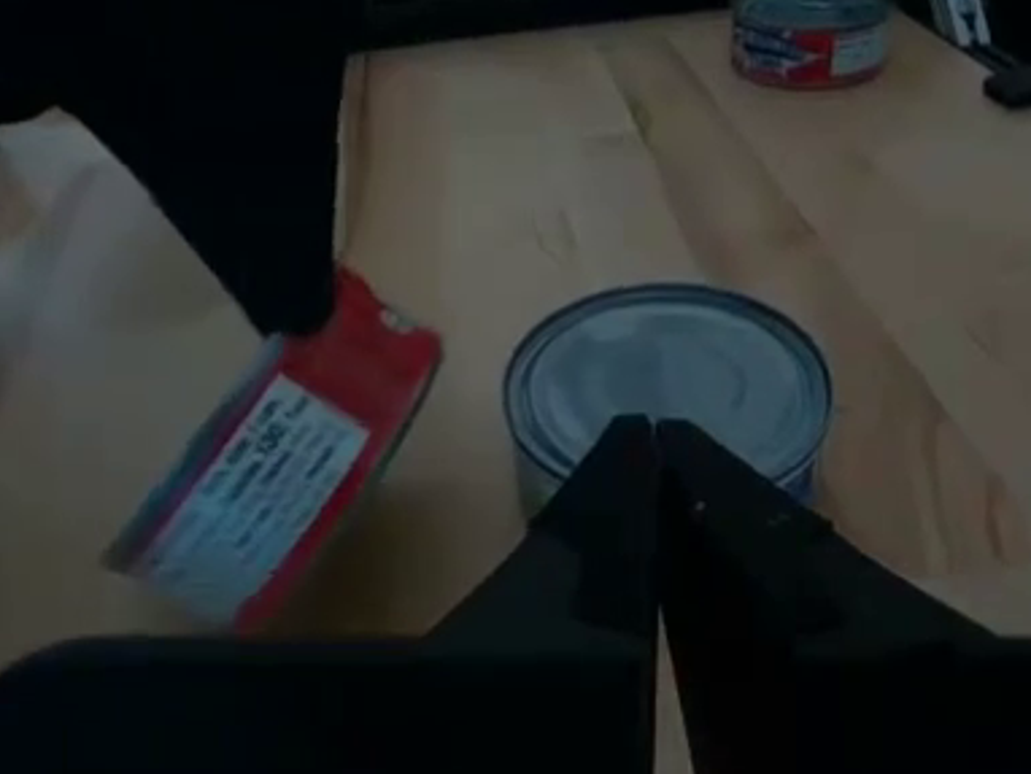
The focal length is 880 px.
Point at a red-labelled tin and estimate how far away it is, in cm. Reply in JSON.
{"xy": [811, 20], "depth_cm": 45.1}
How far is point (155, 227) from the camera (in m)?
0.384
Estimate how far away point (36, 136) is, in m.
0.472
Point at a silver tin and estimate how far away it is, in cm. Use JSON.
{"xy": [662, 349], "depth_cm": 24.4}
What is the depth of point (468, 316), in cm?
31.6
